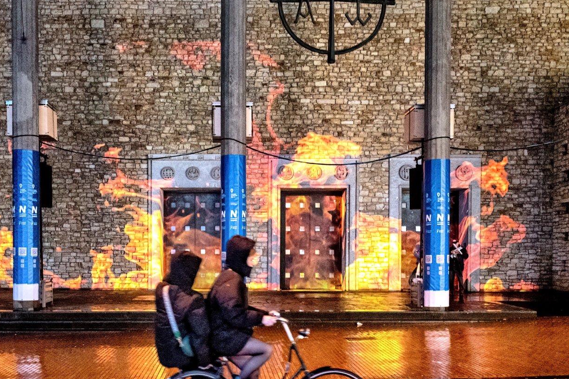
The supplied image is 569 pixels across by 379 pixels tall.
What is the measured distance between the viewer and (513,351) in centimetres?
778

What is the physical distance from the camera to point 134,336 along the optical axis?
9.35 meters

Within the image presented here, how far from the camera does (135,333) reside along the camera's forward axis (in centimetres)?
963

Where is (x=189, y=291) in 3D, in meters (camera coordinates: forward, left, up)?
(4.02, 0.71, -0.77)

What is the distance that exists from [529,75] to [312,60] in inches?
244

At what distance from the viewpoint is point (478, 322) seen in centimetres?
1074

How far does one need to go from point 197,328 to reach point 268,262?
11.0 meters

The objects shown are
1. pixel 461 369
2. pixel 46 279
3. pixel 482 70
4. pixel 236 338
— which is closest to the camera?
pixel 236 338

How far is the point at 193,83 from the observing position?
15.3m

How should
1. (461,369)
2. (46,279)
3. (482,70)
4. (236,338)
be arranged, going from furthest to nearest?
(482,70) > (46,279) > (461,369) > (236,338)

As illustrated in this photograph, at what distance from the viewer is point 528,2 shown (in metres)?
15.6

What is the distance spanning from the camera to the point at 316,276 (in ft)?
50.0

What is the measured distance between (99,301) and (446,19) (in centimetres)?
976

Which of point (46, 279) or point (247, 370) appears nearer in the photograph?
point (247, 370)

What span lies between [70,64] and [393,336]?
37.9ft

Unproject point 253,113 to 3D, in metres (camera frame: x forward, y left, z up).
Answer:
(14.93, 0.86, 2.08)

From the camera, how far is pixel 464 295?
13.9 meters

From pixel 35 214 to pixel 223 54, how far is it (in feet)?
17.2

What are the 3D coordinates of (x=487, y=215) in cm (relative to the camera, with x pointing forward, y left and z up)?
(1524, -572, -74)

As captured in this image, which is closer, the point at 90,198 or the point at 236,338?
the point at 236,338

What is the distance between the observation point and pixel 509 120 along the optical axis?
1543 centimetres

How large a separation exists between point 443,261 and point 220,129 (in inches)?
218

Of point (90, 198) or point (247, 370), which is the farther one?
point (90, 198)
